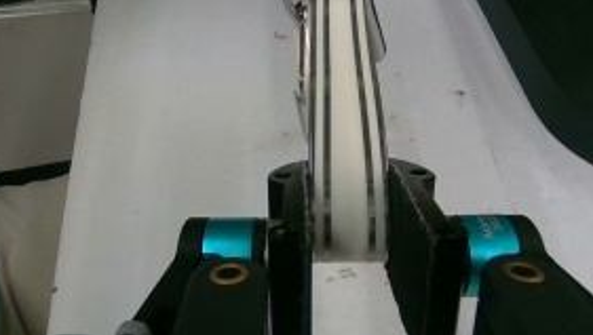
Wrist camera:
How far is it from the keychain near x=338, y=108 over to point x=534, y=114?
Best guess: 24.6 centimetres.

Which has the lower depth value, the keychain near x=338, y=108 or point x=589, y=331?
Point x=589, y=331 is in front.

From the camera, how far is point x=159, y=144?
Estimated at 30.2 centimetres.

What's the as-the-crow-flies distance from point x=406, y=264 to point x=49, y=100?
Roughly 135.7 centimetres.

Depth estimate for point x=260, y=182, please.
Roughly 28.1 centimetres from the viewpoint.

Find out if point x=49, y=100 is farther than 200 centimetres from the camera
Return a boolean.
False

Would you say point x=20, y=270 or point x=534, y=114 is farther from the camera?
Point x=20, y=270 is the farther one.

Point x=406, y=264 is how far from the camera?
8.2 centimetres, roughly.

